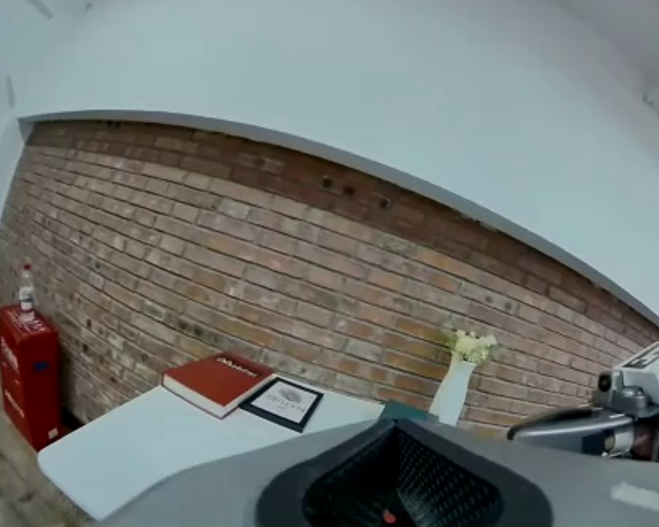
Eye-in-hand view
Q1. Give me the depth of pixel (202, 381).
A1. 50.2cm

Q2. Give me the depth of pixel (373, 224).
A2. 76.7cm

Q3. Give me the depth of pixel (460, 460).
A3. 5.0cm

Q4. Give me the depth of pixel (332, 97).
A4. 68.7cm

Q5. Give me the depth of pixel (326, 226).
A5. 78.2cm

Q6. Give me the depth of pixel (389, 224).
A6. 76.2cm

